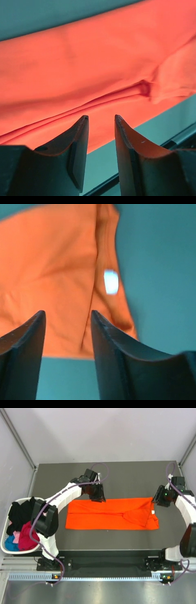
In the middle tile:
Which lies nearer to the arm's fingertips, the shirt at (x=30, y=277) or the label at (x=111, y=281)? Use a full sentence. Between the label at (x=111, y=281) and the shirt at (x=30, y=277), the end-of-arm tool is nearest to the label.
